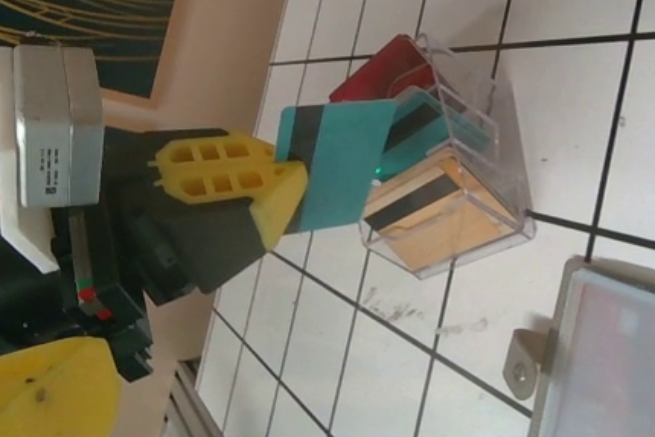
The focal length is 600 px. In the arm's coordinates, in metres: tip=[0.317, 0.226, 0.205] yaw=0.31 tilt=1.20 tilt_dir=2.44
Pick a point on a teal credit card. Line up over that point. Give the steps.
Teal credit card: at (352, 160)
Going straight down, the gripper lands: right of the picture
Error right in the picture ≈ -0.147 m
Error up in the picture ≈ 0.109 m
Picture right, in the arm's axes = (cos(yaw), sin(yaw)) = (cos(0.31), sin(0.31)) = (0.952, 0.305)
Picture up, in the arm's axes = (-sin(yaw), cos(yaw)) = (-0.305, 0.952)
Move = error right · picture right + error up · picture up = -0.147 · (0.952, 0.305) + 0.109 · (-0.305, 0.952) = (-0.173, 0.059) m
Target = tip + move = (0.317, 0.226) + (-0.173, 0.059) = (0.144, 0.285) m
Length of the move = √((-0.173)² + 0.059²) = 0.183 m
Lined up already (within 0.02 m)? 0.183 ≥ 0.02, so no
